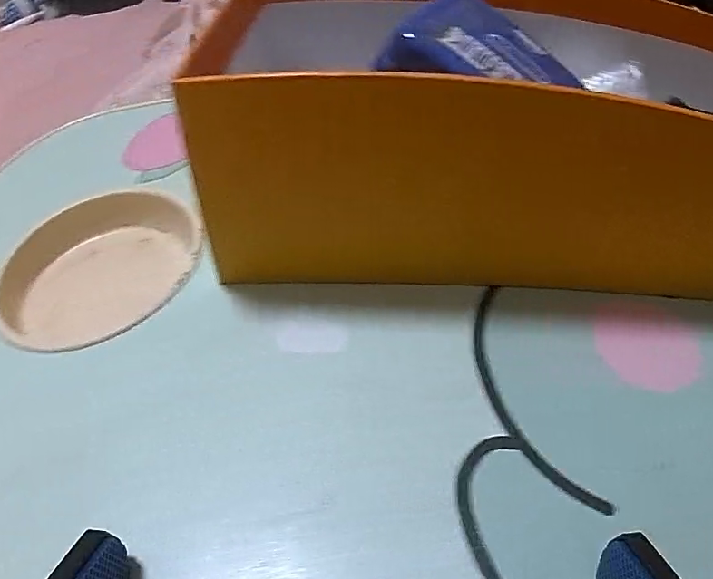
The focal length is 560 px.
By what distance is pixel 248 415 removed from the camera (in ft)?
0.439

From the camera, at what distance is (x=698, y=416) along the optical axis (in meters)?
0.130

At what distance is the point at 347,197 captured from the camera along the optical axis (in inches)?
5.51

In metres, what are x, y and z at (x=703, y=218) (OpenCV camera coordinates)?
(0.097, -0.024, 0.136)

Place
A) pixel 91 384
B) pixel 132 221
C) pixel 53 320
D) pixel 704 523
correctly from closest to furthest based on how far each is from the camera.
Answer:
pixel 704 523 < pixel 91 384 < pixel 53 320 < pixel 132 221

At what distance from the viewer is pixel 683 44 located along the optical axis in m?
0.210

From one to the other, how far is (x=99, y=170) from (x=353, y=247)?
0.138m

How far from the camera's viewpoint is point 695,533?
10.6 cm

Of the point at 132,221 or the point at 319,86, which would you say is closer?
the point at 319,86

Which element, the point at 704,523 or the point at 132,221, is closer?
the point at 704,523

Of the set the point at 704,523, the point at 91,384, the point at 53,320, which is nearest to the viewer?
the point at 704,523

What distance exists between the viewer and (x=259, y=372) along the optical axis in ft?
0.470

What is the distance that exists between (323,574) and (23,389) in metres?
0.103

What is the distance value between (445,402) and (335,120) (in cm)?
7.3

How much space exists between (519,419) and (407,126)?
0.075m

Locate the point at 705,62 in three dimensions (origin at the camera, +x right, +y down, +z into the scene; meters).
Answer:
(0.162, -0.115, 0.212)

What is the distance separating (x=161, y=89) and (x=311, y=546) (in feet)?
1.883

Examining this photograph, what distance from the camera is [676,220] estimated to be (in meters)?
0.138

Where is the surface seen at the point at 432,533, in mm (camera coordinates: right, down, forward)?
(16, 52, 111)

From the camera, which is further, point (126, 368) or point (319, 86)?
point (126, 368)

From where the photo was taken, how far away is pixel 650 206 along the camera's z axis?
0.135m

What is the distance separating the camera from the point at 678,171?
4.95 inches

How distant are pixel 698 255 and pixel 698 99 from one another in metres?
0.129
